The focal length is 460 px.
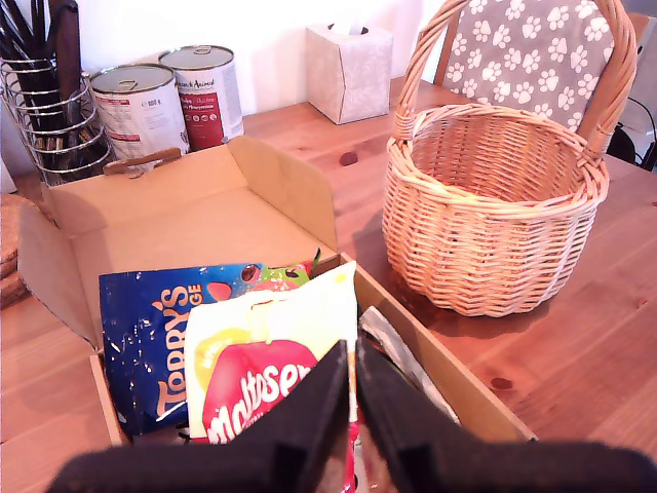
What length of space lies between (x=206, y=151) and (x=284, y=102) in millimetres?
305

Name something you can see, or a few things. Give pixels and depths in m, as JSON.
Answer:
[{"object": "cardboard box", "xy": [205, 216], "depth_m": 0.474}]

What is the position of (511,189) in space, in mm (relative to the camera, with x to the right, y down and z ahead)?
(185, -66, 488)

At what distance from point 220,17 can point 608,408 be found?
2.179 ft

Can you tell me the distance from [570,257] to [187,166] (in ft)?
1.310

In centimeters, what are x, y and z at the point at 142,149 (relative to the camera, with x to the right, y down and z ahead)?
(-23.9, -12.7, 57.8)

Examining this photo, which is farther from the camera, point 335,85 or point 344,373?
point 335,85

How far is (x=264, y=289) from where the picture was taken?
323 mm

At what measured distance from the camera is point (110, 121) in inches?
21.90

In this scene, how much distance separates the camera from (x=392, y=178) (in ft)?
1.266

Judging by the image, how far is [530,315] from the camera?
16.48 inches

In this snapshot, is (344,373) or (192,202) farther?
(192,202)

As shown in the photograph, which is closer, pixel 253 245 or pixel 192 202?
pixel 253 245

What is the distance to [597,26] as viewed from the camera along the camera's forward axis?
0.626 metres

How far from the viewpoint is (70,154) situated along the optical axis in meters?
0.531

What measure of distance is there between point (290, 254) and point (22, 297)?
0.262 m

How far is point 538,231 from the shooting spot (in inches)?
13.71

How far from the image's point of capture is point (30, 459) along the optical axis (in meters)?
0.315
